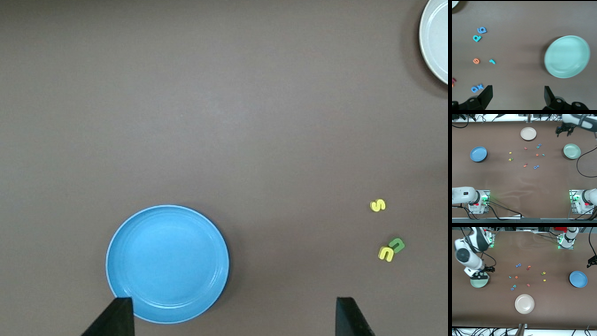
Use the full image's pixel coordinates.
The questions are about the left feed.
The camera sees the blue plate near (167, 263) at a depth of 58 cm.
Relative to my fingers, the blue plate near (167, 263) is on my left.
